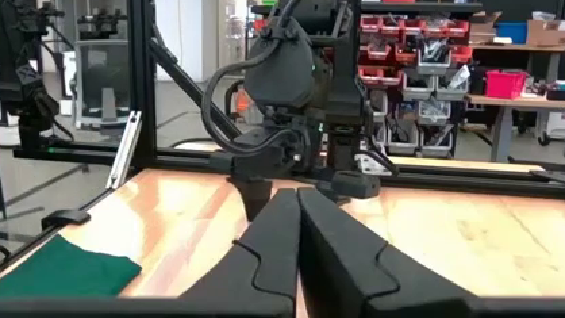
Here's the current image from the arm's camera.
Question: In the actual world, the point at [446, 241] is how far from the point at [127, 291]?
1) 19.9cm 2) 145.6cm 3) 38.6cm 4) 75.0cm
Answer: 3

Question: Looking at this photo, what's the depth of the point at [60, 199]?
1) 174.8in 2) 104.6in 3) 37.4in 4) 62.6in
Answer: 2

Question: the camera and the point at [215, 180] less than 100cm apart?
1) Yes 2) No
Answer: 1

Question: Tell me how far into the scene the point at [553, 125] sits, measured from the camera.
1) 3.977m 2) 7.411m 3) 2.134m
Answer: 1

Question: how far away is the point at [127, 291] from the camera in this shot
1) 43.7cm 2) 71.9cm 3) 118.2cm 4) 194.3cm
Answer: 1

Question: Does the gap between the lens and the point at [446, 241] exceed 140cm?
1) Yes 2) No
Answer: 2

